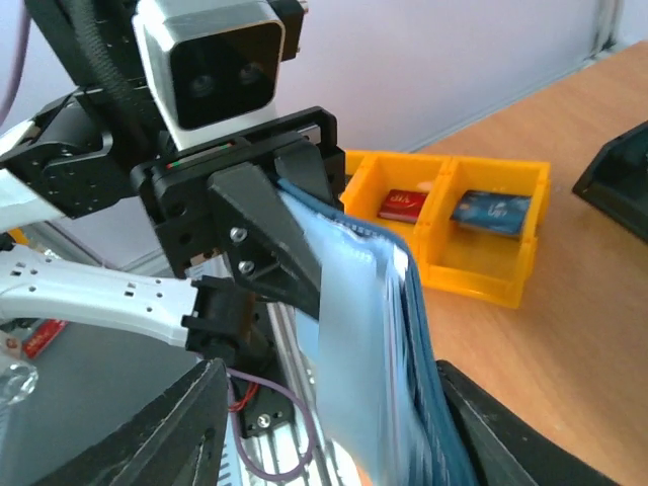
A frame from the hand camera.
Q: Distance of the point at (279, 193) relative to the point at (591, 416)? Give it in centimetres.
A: ~39 centimetres
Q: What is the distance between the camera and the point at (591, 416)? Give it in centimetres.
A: ~37 centimetres
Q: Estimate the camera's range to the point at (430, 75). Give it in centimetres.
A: ~68 centimetres
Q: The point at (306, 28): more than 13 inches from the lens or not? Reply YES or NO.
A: YES
